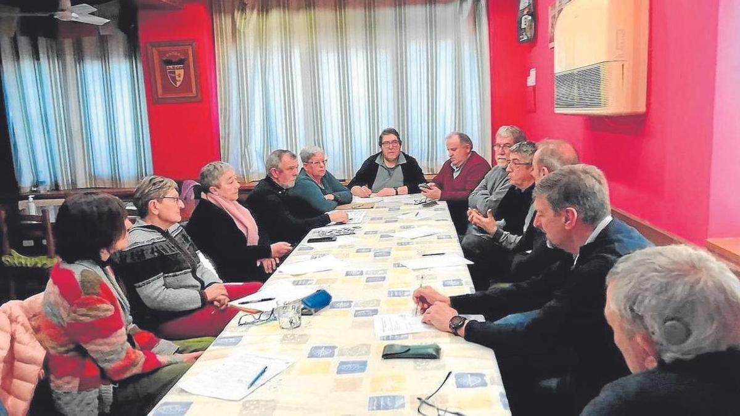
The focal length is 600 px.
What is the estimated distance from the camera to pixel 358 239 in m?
3.26

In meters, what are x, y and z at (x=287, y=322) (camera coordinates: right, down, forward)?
(-0.26, 0.36, 1.90)

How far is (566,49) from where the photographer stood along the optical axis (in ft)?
10.6

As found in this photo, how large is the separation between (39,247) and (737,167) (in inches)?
137

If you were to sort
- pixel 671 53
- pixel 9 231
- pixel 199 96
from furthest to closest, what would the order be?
pixel 199 96, pixel 9 231, pixel 671 53

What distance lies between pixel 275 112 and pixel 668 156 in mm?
3685

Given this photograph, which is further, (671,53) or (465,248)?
(465,248)

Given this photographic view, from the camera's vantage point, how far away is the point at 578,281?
1.70 m

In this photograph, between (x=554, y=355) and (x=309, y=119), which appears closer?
(x=554, y=355)

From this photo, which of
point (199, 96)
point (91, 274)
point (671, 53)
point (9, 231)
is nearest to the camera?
point (91, 274)

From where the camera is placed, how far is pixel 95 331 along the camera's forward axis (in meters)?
1.85

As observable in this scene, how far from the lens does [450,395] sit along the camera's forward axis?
4.56 ft

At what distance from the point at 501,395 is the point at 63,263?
1445 millimetres

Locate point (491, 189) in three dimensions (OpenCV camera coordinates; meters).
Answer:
(0.85, -0.13, 4.19)

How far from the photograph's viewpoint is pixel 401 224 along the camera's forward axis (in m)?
3.63

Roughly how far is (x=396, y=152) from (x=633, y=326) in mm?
3902

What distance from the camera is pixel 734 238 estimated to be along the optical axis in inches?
85.4

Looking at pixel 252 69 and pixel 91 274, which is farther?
pixel 252 69

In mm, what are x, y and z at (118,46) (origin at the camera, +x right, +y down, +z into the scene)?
(-2283, -1468, 5418)

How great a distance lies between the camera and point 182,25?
5.18 metres

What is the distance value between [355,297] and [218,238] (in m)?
1.28

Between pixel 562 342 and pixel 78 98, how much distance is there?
203 inches

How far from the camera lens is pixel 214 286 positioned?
2.65 metres
